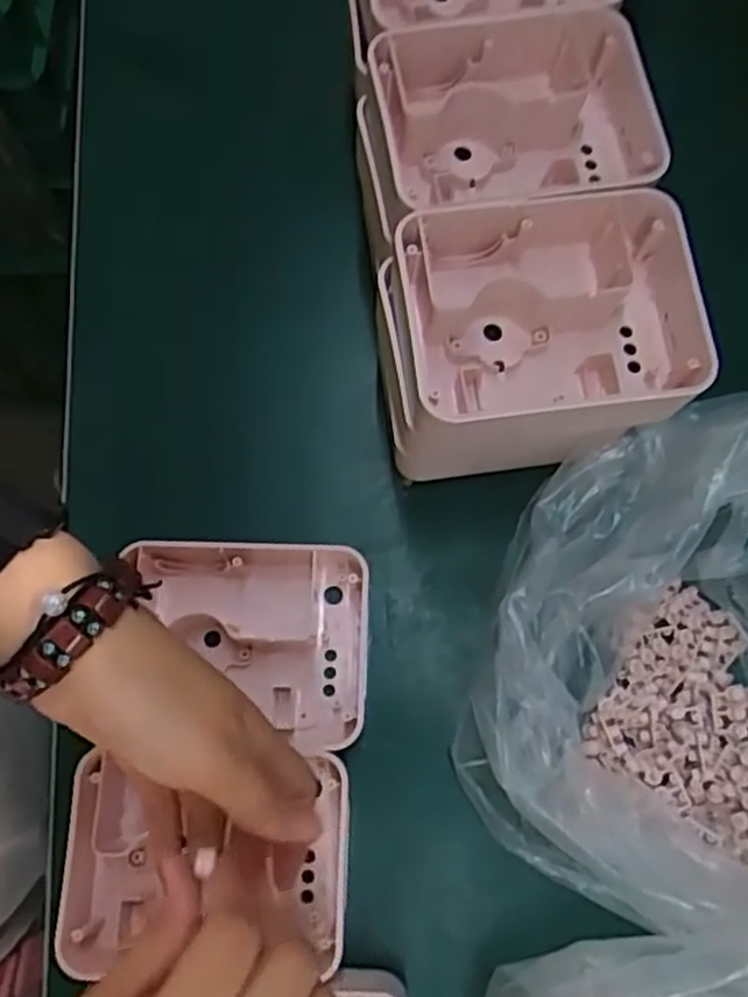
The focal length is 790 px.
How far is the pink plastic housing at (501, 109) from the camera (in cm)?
38.8
